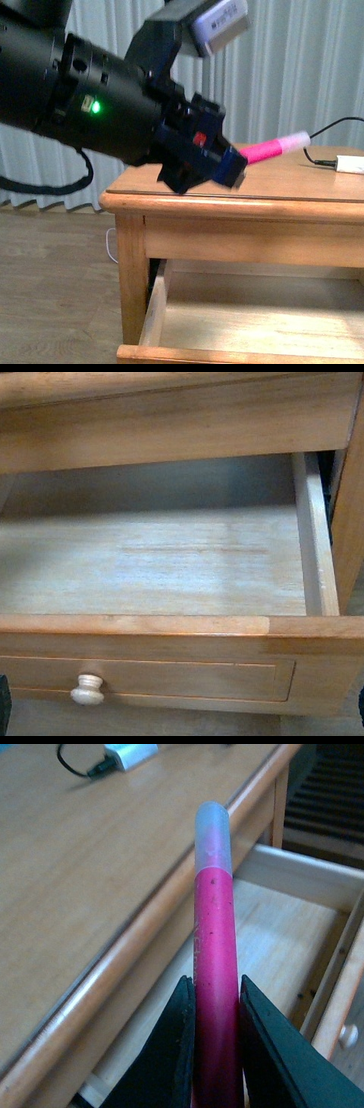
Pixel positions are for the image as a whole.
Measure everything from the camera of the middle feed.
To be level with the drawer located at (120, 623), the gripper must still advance 13.8 cm.
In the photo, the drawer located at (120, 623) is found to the left of the gripper.
